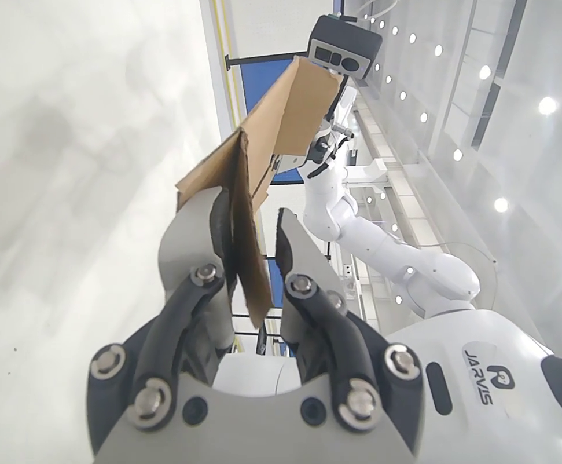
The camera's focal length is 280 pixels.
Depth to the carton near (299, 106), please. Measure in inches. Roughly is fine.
About 7 inches from the camera.
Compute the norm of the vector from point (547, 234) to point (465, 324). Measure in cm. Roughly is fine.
approx 451 centimetres
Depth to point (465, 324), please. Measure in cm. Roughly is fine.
46 centimetres or so.
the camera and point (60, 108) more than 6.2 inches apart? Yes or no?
Yes.
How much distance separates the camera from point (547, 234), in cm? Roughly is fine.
It's 367 centimetres away.
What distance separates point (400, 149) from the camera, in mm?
6261 millimetres, roughly.
